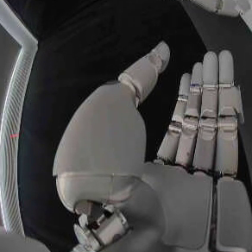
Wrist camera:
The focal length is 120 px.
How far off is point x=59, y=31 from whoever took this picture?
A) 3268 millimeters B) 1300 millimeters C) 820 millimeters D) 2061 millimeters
B)
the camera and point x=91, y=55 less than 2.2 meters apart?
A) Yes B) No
A)
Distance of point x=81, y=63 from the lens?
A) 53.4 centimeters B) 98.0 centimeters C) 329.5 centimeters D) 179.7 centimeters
B)
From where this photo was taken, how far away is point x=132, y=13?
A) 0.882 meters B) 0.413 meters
A)
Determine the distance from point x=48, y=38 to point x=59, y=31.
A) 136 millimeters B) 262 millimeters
B)
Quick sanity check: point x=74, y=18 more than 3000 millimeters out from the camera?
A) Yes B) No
B)
